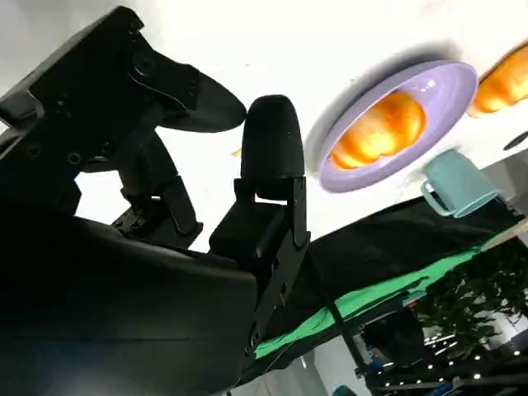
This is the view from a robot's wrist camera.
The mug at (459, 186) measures 9.3 cm across.
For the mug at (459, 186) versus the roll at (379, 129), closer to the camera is the roll.
